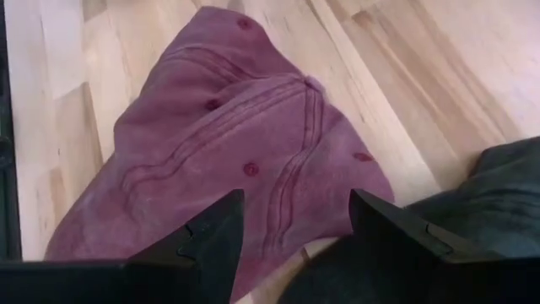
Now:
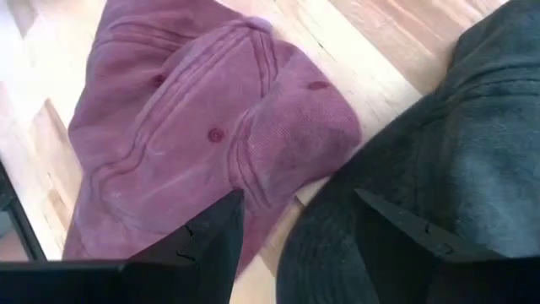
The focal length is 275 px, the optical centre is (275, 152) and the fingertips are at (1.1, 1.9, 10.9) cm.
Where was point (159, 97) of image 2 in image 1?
[212, 120]
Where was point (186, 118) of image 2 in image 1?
[230, 146]
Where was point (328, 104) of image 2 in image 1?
[372, 176]
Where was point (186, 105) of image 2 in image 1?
[233, 135]
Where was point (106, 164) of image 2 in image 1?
[143, 166]
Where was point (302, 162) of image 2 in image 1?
[329, 219]
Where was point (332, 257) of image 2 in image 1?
out of view
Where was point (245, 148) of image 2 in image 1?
[290, 193]
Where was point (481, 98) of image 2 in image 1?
[503, 212]
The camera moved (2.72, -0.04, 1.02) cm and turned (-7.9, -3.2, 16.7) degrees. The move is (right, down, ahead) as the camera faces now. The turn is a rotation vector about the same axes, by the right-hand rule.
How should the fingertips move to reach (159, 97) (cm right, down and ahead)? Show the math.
Match in image 1: (212, 120)
Lens distortion: small
Without the rotation = (212, 120) rotated by (7.9, 3.2, -16.7) degrees = (215, 100)
Shift in x = 215 − 159 = 56 px
Pixels from centre = 215 − 275 = -60 px
Depth = (focal length × move right − pixels from centre × move ahead) / shift = (275 × 2.72 − (-60) × 1.02) / 56 = (748 − (-61.2)) / 56 = 809.2 / 56 = 14.5 cm
Right of the camera = (x − centre x) × depth / focal length = (159 − 275) × 14.5 / 275 = -6.1 cm
Down from the camera = (y − centre y) × depth / focal length = (97 − 152) × 14.5 / 275 = -2.9 cm
From the fingertips = (right, down, depth) − fingertips = (-6.1, -2.9, 14.5) − (1.1, 1.9, 10.9) = (-7.2, -4.8, 3.6) cm
Between the fingers? no
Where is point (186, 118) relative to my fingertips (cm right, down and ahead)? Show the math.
Match in image 1: (230, 146)
Lens distortion: small
Without the rotation = (230, 146) rotated by (7.9, 3.2, -16.7) degrees = (240, 120)
Shift in x = 240 − 186 = 54 px
Pixels from centre = 240 − 275 = -35 px
Depth = (focal length × move right − pixels from centre × move ahead) / shift = (275 × 2.72 − (-35) × 1.02) / 54 = (748 − (-35.7)) / 54 = 783.7 / 54 = 14.5 cm
Right of the camera = (x − centre x) × depth / focal length = (186 − 275) × 14.5 / 275 = -4.7 cm
Down from the camera = (y − centre y) × depth / focal length = (118 − 152) × 14.5 / 275 = -1.8 cm
From the fingertips = (right, down, depth) − fingertips = (-4.7, -1.8, 14.5) − (1.1, 1.9, 10.9) = (-5.8, -3.7, 3.6) cm
Between the fingers? no
